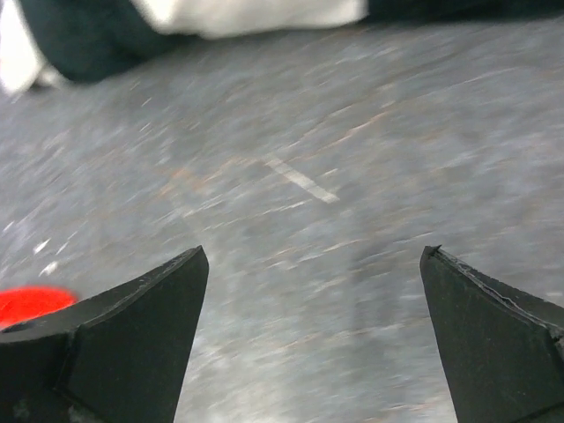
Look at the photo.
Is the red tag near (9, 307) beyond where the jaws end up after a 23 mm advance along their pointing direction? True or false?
True
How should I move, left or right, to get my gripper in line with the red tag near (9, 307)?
left
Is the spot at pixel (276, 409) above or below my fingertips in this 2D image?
Below
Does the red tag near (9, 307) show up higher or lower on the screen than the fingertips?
Lower
